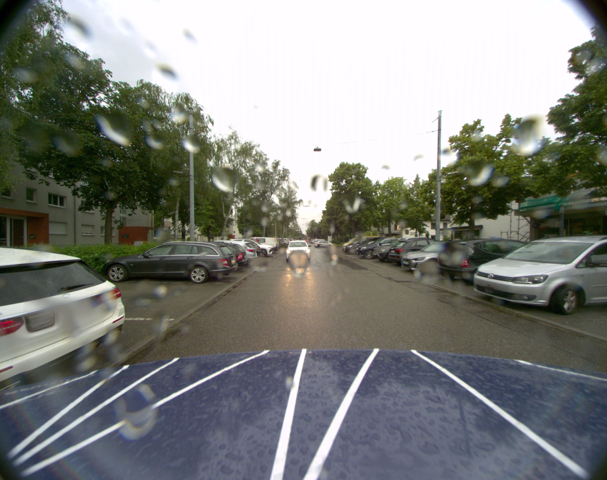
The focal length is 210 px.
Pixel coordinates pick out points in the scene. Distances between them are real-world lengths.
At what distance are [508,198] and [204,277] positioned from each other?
24.9m

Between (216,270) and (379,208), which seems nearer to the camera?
(216,270)

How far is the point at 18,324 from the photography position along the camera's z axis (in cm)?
193

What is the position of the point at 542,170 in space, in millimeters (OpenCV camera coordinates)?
(12177, -3697, 10941)

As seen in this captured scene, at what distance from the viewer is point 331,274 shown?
10069 mm

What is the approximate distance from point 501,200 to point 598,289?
16667mm

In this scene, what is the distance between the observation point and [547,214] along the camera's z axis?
17156 mm

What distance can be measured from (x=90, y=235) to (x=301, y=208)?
34.0 m

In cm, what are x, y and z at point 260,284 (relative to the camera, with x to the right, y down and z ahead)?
(-171, 162, 828)

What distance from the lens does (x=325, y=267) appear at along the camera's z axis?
41.8ft

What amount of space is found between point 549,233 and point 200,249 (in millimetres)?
26538

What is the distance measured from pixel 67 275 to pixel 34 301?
0.48m

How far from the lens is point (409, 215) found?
90.1ft

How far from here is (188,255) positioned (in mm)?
7502

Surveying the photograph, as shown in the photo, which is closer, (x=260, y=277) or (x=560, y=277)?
(x=560, y=277)

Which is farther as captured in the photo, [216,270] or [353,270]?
[353,270]

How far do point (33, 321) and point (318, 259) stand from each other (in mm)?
15878

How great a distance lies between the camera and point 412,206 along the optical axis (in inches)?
1080

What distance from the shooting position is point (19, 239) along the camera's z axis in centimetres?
1508

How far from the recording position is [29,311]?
82.2 inches

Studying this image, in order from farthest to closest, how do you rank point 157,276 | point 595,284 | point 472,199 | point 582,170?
point 472,199 → point 582,170 → point 157,276 → point 595,284

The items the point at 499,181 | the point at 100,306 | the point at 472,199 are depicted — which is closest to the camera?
the point at 100,306

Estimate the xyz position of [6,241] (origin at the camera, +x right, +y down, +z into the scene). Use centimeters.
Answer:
(-1954, -2, 1399)
